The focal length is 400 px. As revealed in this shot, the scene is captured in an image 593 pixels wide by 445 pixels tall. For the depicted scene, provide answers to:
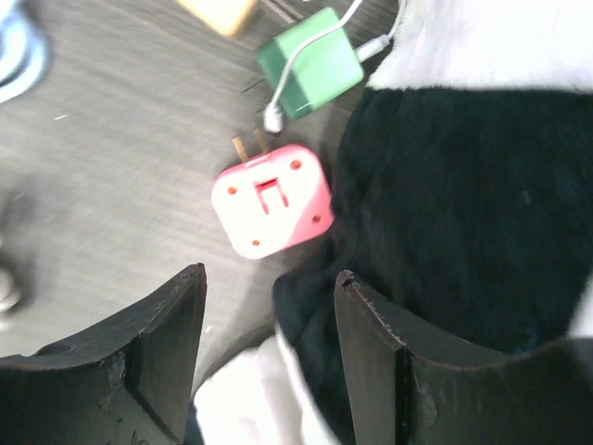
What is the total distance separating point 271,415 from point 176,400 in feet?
0.42

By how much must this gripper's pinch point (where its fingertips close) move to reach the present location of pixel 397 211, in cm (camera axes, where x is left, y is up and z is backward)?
(-5.1, 2.4, -1.6)

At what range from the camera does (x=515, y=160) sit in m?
0.12

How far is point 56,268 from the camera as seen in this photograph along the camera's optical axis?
0.832 ft

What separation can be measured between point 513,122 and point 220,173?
0.512 feet

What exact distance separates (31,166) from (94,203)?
0.04 metres

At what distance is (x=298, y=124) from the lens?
0.24 m

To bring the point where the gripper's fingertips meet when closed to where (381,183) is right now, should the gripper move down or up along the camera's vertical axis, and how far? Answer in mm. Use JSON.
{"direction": "up", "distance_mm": 37}

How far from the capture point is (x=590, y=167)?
0.11m

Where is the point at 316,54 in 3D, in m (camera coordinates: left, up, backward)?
(-0.010, 0.083, -0.198)

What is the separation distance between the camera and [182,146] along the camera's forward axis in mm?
234

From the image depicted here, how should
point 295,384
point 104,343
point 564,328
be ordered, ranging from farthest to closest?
point 295,384 > point 564,328 > point 104,343

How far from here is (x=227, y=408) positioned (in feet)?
0.83

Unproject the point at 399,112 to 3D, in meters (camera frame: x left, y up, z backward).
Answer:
(-0.045, 0.048, -0.178)

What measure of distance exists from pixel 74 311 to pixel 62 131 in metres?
0.12

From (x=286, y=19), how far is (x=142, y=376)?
197 millimetres

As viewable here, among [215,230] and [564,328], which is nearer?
[564,328]

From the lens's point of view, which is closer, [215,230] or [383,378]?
[383,378]

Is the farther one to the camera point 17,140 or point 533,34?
point 17,140

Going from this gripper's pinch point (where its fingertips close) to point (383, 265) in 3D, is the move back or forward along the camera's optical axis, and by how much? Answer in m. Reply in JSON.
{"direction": "forward", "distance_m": 0.020}

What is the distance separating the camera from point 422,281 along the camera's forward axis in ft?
0.48

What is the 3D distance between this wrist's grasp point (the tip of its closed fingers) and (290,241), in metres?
0.10

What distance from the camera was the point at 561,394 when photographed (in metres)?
0.04

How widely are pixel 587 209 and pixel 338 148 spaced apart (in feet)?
0.42

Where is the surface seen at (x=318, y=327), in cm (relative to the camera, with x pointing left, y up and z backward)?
(-1.1, -5.3, -20.4)

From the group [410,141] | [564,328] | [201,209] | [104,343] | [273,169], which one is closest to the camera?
[104,343]

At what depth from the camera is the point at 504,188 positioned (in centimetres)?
12.6
